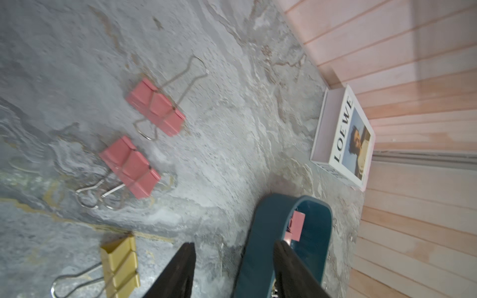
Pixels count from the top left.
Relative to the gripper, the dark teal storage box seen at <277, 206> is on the right.
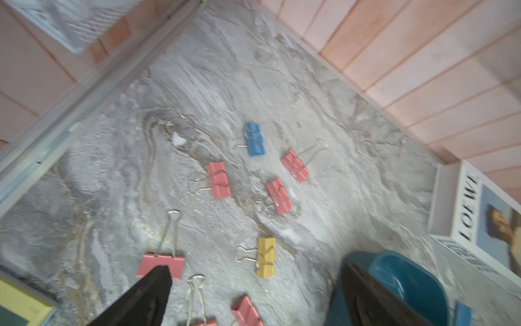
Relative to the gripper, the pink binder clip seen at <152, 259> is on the left.
